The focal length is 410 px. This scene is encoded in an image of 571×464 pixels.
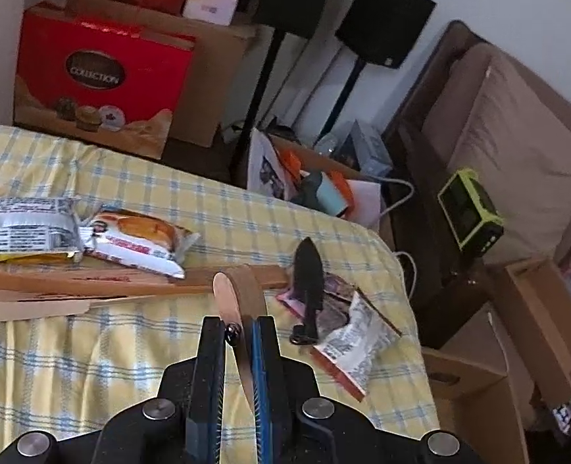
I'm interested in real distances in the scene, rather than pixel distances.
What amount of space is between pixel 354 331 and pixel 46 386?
26.2 cm

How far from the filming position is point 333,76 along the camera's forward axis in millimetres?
1112

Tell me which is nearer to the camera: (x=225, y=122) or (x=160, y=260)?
(x=160, y=260)

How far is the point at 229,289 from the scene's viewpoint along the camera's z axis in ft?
0.421

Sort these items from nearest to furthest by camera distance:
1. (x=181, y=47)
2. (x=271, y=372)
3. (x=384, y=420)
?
(x=271, y=372) < (x=384, y=420) < (x=181, y=47)

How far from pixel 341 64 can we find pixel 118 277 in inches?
38.49

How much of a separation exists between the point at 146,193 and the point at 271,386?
37.1 cm

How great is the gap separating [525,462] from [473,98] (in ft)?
2.805

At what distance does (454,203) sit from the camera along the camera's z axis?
0.715 m

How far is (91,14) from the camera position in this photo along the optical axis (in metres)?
0.594

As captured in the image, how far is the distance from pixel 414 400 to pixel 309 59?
98.8 centimetres

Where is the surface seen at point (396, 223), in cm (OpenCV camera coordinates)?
(24.9, -1.9, 88.7)

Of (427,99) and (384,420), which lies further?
(427,99)

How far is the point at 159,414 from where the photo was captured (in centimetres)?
7.3

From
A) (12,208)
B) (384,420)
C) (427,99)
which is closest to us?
(12,208)

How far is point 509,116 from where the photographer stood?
0.906 m

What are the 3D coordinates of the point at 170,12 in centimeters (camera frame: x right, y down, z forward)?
(-20.7, -41.7, 66.7)

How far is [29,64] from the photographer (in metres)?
0.579

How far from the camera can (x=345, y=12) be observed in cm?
101.7

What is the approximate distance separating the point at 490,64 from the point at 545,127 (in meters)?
0.236

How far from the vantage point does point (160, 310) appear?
32.4 cm

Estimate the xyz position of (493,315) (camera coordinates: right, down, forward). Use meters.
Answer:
(0.504, 0.199, 0.874)

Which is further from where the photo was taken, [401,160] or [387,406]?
[401,160]
